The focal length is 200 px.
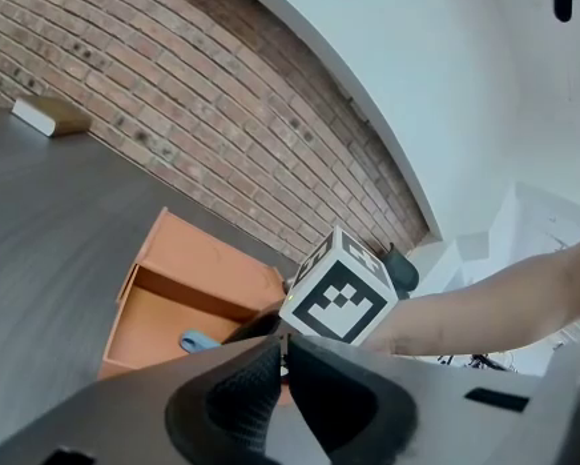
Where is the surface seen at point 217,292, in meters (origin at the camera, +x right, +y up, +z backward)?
(-0.088, -0.073, -0.228)

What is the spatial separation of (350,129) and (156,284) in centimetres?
84.3

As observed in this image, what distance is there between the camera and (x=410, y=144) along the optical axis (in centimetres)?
73.0

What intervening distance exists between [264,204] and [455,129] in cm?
101.1

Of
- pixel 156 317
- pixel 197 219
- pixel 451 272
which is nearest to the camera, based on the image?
pixel 156 317

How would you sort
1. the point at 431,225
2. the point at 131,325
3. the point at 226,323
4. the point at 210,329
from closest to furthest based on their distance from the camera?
the point at 131,325, the point at 210,329, the point at 226,323, the point at 431,225

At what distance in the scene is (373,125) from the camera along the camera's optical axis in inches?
28.95

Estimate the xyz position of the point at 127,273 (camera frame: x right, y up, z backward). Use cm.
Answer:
(-22.1, -5.5, -22.3)

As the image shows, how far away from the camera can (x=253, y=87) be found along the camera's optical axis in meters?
0.58

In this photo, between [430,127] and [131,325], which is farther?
[430,127]

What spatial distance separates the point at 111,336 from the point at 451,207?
55.86 inches

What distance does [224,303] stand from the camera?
0.789 ft

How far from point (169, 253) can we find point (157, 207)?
298mm

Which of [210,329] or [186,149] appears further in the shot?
[186,149]

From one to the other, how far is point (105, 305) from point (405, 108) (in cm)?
98.4

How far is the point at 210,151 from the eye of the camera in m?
0.62

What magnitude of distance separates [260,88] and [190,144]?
11.66 inches

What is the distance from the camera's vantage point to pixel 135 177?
461 millimetres

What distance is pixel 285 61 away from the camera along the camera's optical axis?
0.57 meters

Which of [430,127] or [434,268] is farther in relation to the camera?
[434,268]

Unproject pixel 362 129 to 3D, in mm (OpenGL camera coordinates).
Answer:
(308, 434, -781)

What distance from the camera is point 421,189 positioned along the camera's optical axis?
87.1 cm

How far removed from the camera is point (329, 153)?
776 millimetres
